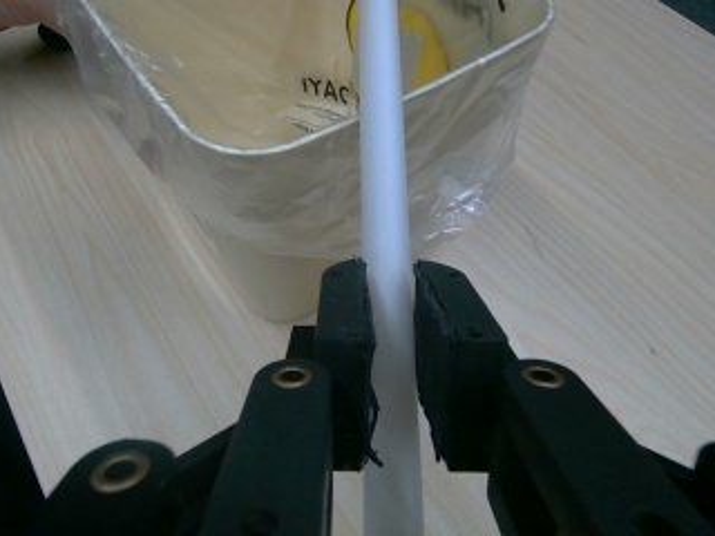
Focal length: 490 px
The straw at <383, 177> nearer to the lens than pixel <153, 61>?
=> Yes
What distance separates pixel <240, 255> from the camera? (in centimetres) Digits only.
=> 21.1
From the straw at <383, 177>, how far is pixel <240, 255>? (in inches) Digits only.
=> 4.5
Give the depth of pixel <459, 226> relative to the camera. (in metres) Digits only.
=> 0.218
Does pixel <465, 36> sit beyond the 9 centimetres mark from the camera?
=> Yes
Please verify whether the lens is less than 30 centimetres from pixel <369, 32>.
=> Yes
